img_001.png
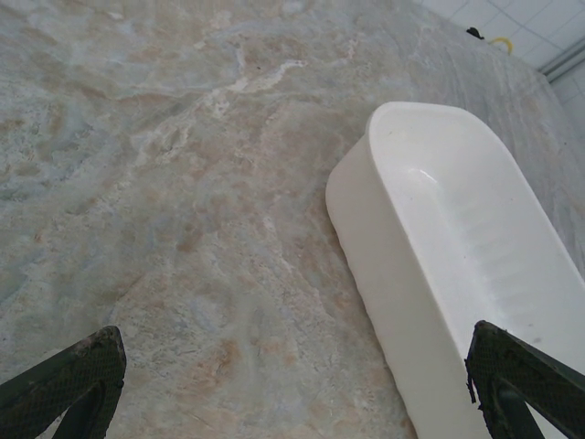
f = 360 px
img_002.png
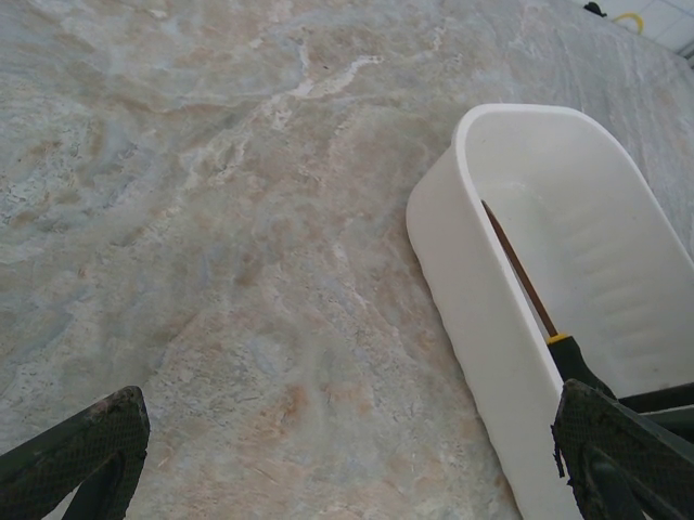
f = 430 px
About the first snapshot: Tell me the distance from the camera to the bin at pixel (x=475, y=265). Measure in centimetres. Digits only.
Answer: 30.2
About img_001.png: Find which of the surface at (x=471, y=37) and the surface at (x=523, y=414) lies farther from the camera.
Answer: surface at (x=471, y=37)
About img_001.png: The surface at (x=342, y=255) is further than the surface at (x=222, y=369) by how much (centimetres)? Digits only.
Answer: 6.7
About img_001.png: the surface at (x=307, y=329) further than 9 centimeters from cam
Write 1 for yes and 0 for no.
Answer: 1
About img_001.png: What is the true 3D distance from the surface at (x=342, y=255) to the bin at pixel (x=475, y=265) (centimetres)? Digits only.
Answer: 13.8
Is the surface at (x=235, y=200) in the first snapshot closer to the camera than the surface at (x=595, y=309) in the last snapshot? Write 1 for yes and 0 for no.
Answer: 1
